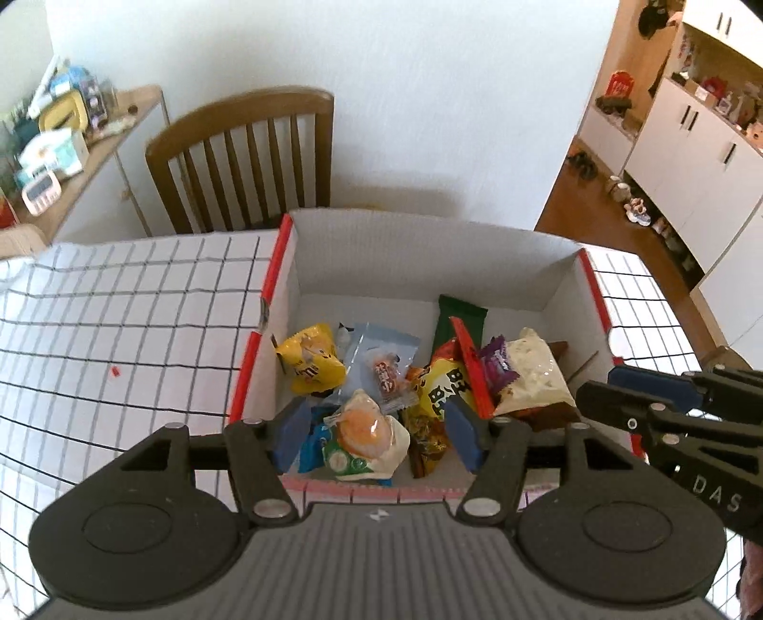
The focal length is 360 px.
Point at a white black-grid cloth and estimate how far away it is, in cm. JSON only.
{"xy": [119, 325], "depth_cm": 32.9}
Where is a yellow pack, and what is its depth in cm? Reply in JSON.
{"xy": [310, 365], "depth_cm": 27.3}
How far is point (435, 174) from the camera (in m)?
1.082
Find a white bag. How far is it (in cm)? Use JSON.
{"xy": [534, 370], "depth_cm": 24.9}
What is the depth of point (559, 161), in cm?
104.5
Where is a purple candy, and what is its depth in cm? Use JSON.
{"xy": [496, 360], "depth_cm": 26.1}
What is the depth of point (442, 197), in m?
1.162
